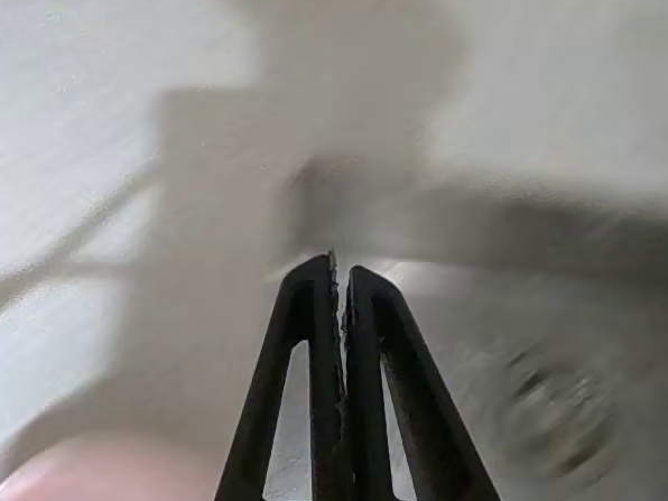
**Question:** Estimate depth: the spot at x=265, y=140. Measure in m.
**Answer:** 0.341 m

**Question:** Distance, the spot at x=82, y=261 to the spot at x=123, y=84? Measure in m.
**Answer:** 0.083 m

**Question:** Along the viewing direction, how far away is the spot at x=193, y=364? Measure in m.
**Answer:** 0.314 m

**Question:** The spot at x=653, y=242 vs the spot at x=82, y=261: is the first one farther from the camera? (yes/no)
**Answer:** Yes

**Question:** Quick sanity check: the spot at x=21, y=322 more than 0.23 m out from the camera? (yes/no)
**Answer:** Yes

